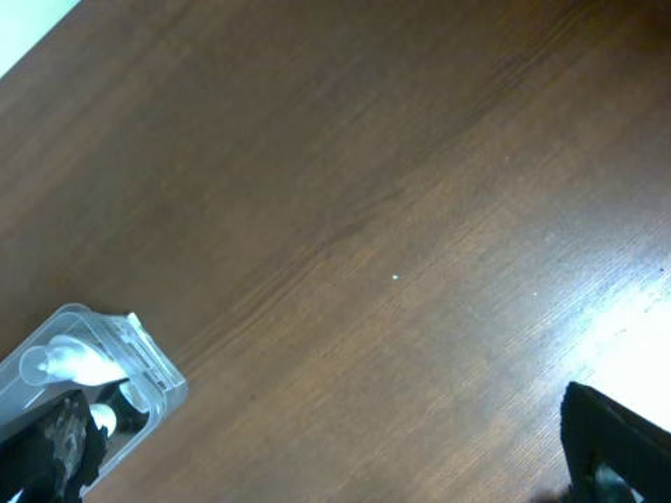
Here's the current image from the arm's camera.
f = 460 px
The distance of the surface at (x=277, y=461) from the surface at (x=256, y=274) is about nineteen centimetres.
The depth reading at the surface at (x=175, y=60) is fifty centimetres.
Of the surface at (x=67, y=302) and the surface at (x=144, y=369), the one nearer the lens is the surface at (x=144, y=369).
